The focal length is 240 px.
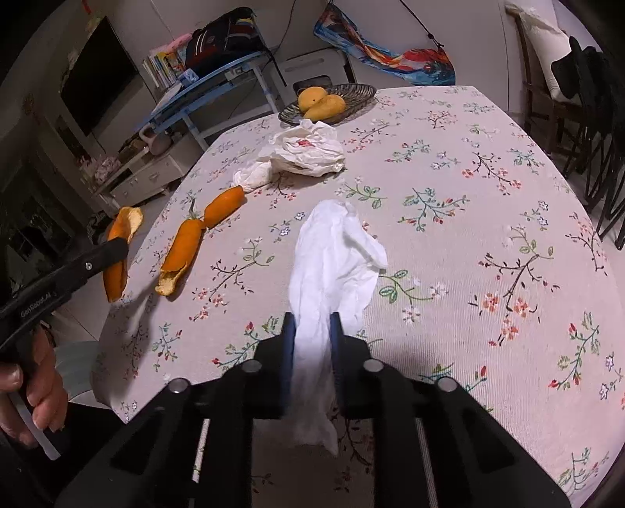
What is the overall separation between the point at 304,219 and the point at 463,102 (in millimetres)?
285

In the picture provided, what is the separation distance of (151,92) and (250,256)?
1.955 metres

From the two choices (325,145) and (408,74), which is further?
(408,74)

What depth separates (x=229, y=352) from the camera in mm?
140

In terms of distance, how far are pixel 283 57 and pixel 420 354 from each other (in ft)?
4.801

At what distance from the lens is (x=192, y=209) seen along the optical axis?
270 millimetres

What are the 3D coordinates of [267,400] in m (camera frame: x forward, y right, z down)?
(0.065, -0.014, 0.043)

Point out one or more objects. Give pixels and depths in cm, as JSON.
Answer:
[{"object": "limp tissue", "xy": [332, 258], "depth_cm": 13.9}]

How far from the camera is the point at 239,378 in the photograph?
2.80 inches

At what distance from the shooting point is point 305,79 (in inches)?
35.51

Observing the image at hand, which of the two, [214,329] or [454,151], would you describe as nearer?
[214,329]

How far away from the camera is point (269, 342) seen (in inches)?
3.73

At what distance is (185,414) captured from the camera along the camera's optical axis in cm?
5.4

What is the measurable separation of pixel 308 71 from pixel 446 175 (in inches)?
42.65

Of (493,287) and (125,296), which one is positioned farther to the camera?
(125,296)

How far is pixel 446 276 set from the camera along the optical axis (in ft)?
0.394

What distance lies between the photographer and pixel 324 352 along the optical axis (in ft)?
0.350

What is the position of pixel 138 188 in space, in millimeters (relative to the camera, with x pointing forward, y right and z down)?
(1526, -1434, -604)
